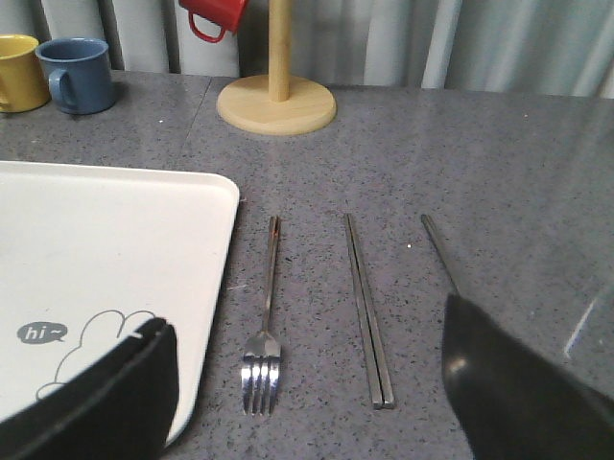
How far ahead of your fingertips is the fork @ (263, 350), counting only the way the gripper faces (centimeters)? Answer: 16 centimeters
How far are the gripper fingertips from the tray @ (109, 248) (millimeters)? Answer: 310 millimeters
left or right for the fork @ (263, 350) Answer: left
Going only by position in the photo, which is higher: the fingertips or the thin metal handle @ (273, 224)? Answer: the thin metal handle @ (273, 224)
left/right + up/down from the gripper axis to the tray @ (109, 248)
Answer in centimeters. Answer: left 16 centimeters, down 9 centimeters
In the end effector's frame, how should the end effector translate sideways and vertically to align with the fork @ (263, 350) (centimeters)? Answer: left 3 centimeters, down 12 centimeters
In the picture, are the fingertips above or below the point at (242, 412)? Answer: above
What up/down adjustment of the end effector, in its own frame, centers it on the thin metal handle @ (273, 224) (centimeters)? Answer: down 8 centimeters
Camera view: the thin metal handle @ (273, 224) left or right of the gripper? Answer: left
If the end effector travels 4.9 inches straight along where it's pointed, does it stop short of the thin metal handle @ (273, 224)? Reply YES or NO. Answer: YES
